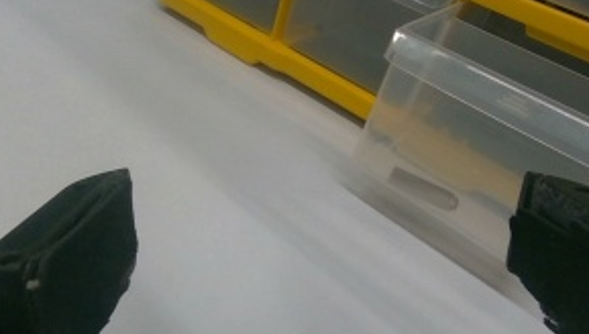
[request] Measure the straight-line distance from the loose drawer at (459, 147) to the surface at (424, 306). Use inches.
[reply] 3.0 inches.
[request] Measure the straight-line distance from the surface at (439, 324) to the surface at (414, 267). Use inches.
[reply] 1.3 inches.
[request] Measure the straight-line distance from the surface at (206, 231) to the surface at (429, 255). Use inches.
[reply] 4.7 inches.
[request] Measure the straight-line distance from the surface at (581, 45) to the surface at (15, 168). Use inches.
[reply] 11.6 inches.
